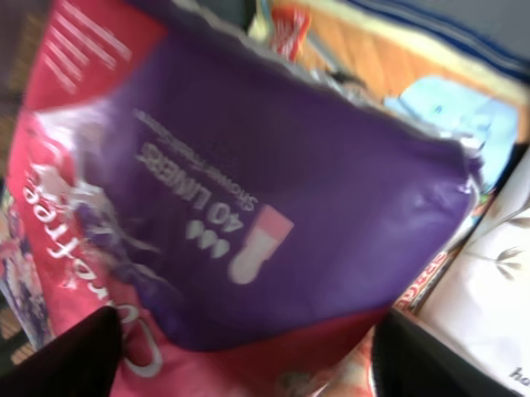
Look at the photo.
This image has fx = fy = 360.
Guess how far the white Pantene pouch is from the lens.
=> approximately 12.4 centimeters
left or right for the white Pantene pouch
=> right
